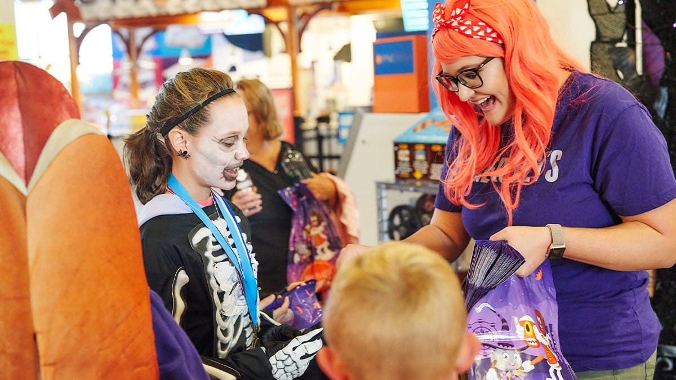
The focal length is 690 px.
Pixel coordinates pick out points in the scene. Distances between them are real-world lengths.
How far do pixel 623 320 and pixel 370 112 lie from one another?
2.61m

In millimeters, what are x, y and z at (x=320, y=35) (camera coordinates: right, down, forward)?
(-263, -2368, 10516)

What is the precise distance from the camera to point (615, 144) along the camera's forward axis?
153 cm

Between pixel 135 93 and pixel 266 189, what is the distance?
9.46 m

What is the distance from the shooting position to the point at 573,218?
1.61 meters

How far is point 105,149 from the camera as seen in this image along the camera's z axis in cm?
98

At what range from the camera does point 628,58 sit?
270 centimetres

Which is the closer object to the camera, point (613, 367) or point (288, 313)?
point (613, 367)

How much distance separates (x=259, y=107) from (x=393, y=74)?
0.84m

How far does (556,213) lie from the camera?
5.29 ft

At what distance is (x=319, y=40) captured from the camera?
1053 cm

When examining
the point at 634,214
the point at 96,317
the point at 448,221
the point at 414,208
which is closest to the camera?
the point at 96,317

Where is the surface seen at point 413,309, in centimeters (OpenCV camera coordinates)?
(10, 16, 90)

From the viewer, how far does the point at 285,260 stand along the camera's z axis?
3172mm

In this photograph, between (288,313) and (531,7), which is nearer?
(531,7)

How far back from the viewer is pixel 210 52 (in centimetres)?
1164

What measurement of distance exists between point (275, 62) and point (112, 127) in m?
2.74

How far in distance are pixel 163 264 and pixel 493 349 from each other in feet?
2.45

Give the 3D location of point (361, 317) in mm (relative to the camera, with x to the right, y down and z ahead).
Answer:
(31, 167, 900)

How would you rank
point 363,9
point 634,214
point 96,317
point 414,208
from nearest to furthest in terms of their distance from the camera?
point 96,317
point 634,214
point 414,208
point 363,9

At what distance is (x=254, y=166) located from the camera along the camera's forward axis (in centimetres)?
321

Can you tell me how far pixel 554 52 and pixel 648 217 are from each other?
463 millimetres

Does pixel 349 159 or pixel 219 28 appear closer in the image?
pixel 349 159
